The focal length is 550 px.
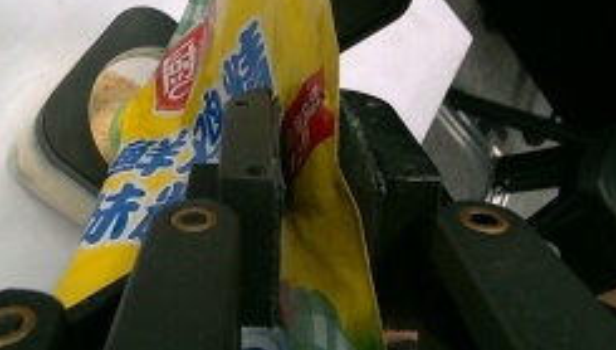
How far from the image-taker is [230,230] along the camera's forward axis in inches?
2.80

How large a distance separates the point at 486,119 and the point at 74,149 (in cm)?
143.4

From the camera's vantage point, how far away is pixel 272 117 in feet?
0.320

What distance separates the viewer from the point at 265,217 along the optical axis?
0.263 feet

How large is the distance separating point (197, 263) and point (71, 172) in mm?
138

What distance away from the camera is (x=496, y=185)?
1.599 meters

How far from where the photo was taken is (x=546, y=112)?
5.274 ft

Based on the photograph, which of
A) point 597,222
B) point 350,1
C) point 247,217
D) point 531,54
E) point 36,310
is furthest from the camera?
point 531,54

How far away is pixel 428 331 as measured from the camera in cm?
8.4

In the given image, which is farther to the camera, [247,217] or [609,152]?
[609,152]

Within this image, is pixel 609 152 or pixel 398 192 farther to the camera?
pixel 609 152

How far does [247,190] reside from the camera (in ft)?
0.259

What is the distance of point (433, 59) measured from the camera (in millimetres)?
435

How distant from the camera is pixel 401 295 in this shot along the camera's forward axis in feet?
0.286

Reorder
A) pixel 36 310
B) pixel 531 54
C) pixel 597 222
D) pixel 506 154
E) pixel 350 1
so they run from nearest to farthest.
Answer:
pixel 36 310, pixel 350 1, pixel 597 222, pixel 531 54, pixel 506 154

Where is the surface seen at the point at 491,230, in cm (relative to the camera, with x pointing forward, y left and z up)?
(7.5, -2.4, -0.7)

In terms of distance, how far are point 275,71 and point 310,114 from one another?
1.7 centimetres

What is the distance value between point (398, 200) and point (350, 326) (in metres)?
0.023

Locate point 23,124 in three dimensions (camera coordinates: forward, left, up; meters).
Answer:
(0.246, 0.136, 0.024)

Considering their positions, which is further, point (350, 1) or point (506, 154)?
point (506, 154)

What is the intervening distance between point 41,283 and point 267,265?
20.3 cm

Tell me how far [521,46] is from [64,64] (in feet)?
4.552

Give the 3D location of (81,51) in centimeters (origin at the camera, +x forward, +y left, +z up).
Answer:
(26.8, 11.7, 6.4)
